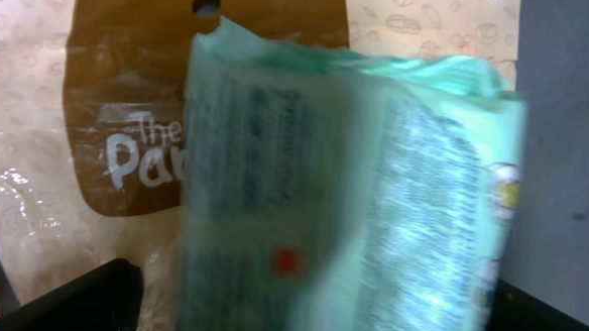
What is the distance between the camera and the point at (404, 229)? Use mm. Number only.

67

camera to the point at (570, 57) distance pls
Use mm. Number only.

82

I need the actual distance from the point at (570, 57) to the point at (316, 40), not the on-screen one. Use mm. Number only.

65

How far back from the lens is the point at (506, 240)? Use mm. Number only.

91

How far from the point at (164, 176) is the point at (404, 229)? Use mm. Number only.

61

How far away does the point at (567, 35) sit from the point where this was shot? Use mm. Number only.

82

What's the camera's distance to the point at (316, 40)? Use mm. Number only.

82

How far from the camera would you say the point at (8, 148) is? Use mm. Number only.

86

